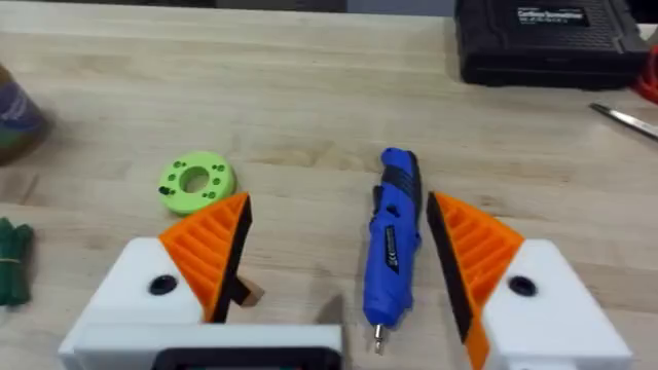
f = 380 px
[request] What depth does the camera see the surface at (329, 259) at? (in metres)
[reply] Its depth is about 0.420 metres.
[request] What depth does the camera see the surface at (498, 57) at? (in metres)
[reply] Its depth is about 0.495 metres.
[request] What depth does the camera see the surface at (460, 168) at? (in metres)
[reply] Its depth is about 0.471 metres.
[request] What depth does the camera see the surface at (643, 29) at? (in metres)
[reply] Its depth is about 0.570 metres.
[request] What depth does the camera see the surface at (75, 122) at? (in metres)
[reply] Its depth is about 0.542 metres.
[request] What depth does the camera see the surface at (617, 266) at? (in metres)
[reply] Its depth is about 0.399 metres.
